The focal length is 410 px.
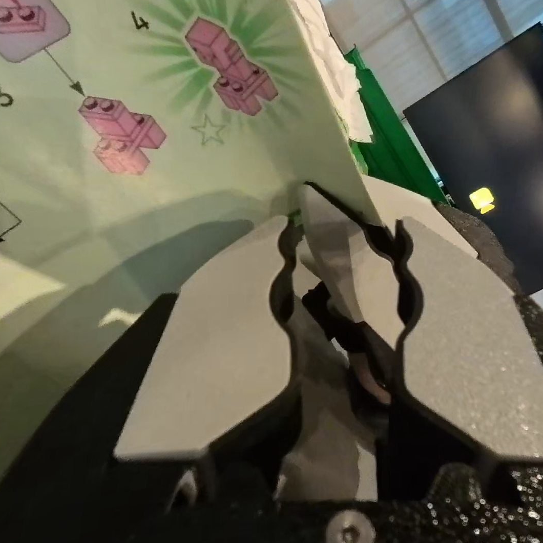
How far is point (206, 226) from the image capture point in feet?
0.51

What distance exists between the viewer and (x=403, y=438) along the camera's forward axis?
0.07 meters

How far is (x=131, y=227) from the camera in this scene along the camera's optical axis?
0.15 metres

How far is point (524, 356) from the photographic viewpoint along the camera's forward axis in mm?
72

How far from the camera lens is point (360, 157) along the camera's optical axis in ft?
1.62

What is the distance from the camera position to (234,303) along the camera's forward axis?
9.4cm

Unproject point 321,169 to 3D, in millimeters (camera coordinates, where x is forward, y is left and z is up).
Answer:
(134, -18, 34)

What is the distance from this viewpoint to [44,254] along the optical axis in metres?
0.14

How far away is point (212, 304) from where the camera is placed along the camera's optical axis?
9.5 centimetres

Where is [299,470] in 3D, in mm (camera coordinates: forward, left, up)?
(195, -16, -91)

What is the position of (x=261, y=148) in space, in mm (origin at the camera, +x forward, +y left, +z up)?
(132, 2, 39)

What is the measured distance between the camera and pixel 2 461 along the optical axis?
107 mm
